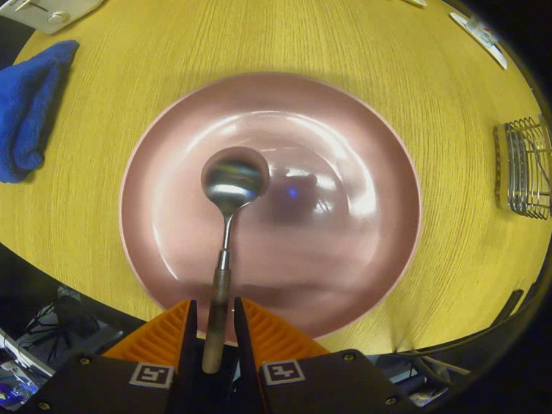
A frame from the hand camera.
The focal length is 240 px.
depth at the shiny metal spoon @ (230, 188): 0.14 metres
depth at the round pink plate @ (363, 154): 0.15 metres
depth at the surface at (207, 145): 0.15 metres
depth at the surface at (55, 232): 0.16 metres
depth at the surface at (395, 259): 0.15 metres
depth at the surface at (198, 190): 0.16 metres
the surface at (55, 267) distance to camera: 0.16 metres
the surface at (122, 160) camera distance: 0.16 metres
